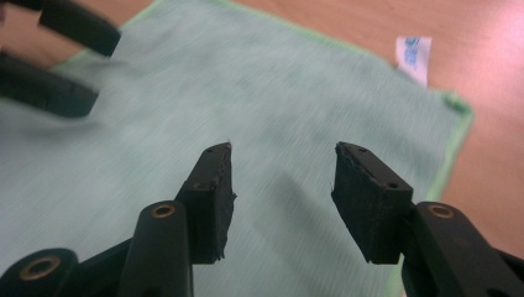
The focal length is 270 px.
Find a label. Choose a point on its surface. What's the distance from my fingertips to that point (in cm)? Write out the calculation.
Where the fingertips would meet: pixel (282, 163), depth ≈ 11.2 cm
Label: pixel (413, 57), depth ≈ 18.9 cm
Ahead = object depth − fingertip depth = 18.9 − 11.2 = 7.7 cm
Right of the fingertips ≈ 9.9 cm
Down from the fingertips ≈ -7.1 cm
Total distance = √(ahead² + right² + down²) = √(7.7² + 9.9² + (-7.1)²) = 14.4 cm
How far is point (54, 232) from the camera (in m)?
0.130
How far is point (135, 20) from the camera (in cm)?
22.8
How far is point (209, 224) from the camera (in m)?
0.074
